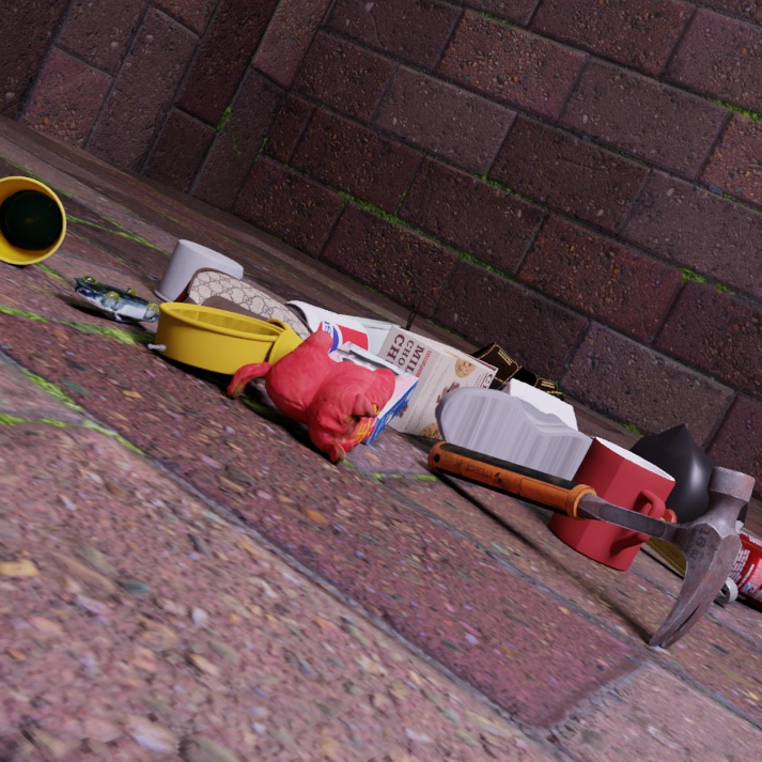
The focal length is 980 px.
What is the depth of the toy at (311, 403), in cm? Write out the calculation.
Endpoints: (240, 367), (359, 442)
Real size ≈ 11.3 cm
Apparent size = √((359 - 240)² + (442 - 367)²) = 141 px
Depth = focal length · real size / apparent size = 980 · 11.3 / 141 = 78.5 cm
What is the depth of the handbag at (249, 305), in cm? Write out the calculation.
Endpoints: (194, 271), (300, 342)
Real size ≈ 12.9 cm
Apparent size = √((300 - 194)² + (342 - 271)²) = 128 px
Depth = focal length · real size / apparent size = 980 · 12.9 / 128 = 98.8 cm
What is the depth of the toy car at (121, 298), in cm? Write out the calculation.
Endpoints: (74, 287), (158, 315)
Real size ≈ 7.9 cm
Apparent size = √((158 - 74)² + (315 - 287)²) = 89 px
Depth = focal length · real size / apparent size = 980 · 7.9 / 89 = 87.0 cm
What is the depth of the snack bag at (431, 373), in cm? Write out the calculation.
Endpoints: (384, 340), (487, 387)
Real size ≈ 13.2 cm
Apparent size = √((487 - 384)² + (387 - 340)²) = 113 px
Depth = focal length · real size / apparent size = 980 · 13.2 / 113 = 114.5 cm
